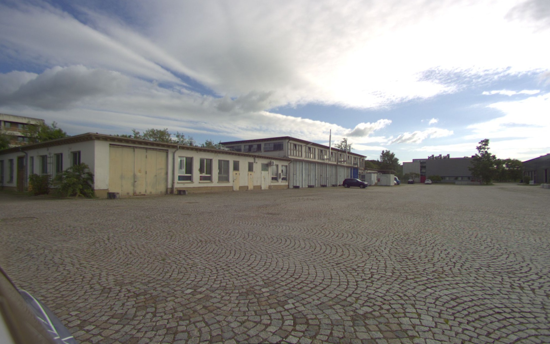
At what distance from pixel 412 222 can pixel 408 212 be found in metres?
3.19

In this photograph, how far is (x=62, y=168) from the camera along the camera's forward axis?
21.8 metres

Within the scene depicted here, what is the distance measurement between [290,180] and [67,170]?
91.2 ft

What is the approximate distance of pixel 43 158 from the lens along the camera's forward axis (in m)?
24.8

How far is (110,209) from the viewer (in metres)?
12.2

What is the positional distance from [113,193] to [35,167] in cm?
1219

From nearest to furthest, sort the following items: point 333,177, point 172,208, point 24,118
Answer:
point 172,208, point 333,177, point 24,118

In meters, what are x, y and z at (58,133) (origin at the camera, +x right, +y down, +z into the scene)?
(-44.16, -7.54, 59.58)

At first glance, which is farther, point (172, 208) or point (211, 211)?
point (172, 208)

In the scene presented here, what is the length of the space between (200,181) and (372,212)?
754 inches

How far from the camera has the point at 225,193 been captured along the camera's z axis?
28563mm

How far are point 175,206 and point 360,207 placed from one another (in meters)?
9.21

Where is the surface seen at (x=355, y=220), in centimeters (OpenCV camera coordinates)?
(269, 153, 905)

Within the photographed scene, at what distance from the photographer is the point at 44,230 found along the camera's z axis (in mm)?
7935

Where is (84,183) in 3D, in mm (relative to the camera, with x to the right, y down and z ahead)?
(-12770, 813, 19623)

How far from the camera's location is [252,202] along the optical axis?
59.4 feet

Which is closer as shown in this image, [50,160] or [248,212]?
[248,212]

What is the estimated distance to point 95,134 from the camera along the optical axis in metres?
18.7

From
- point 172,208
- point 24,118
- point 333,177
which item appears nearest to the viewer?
point 172,208

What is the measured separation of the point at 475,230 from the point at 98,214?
12.7 metres

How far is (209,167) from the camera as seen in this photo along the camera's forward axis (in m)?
28.9

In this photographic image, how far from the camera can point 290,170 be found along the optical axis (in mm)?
42515
